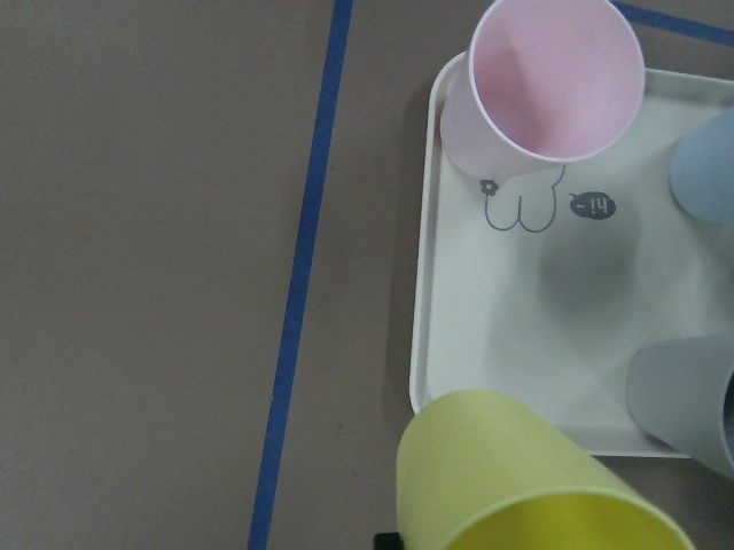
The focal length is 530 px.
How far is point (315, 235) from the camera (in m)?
0.29
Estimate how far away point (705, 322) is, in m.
0.32
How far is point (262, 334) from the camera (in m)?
0.29
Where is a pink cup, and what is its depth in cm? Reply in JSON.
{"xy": [546, 91], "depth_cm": 28.4}
